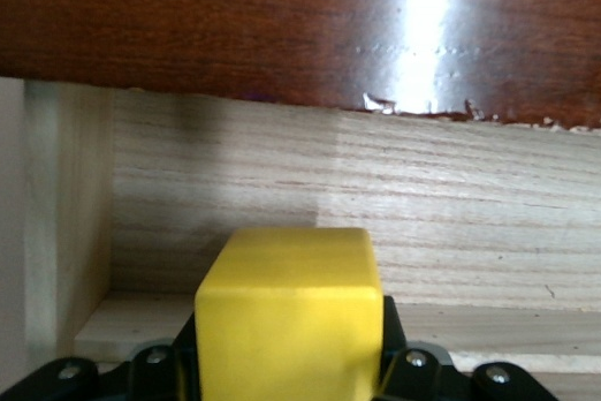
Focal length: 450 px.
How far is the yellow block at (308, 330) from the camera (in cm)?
12.0
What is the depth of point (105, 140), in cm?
17.6
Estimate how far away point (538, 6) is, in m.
0.11
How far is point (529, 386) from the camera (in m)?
0.10
